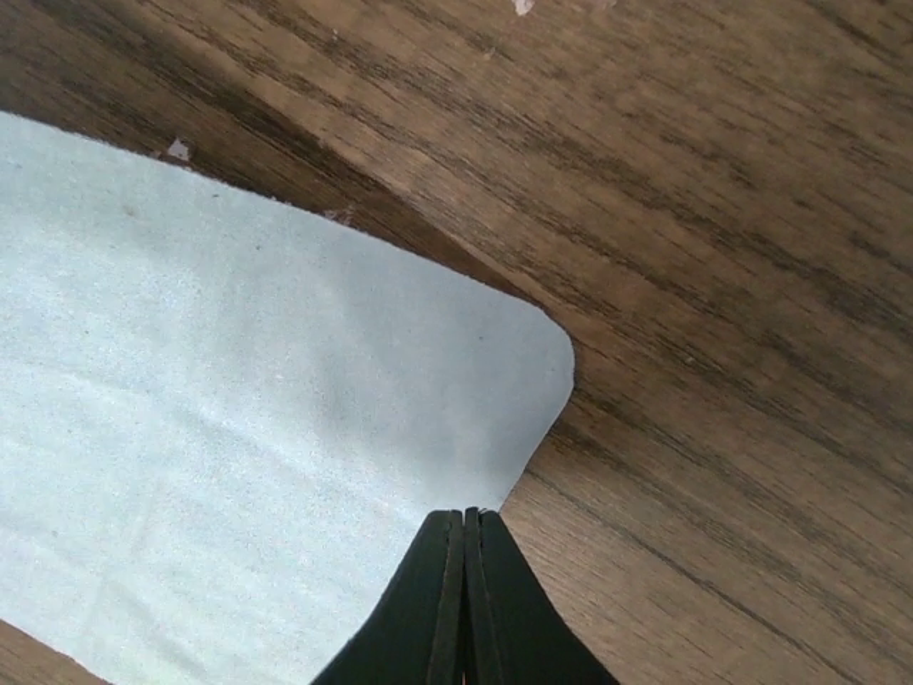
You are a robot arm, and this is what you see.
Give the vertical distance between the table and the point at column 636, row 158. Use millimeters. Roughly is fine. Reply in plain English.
It's 0mm up.
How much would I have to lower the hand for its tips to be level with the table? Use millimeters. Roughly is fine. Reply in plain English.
The drop is 19mm.
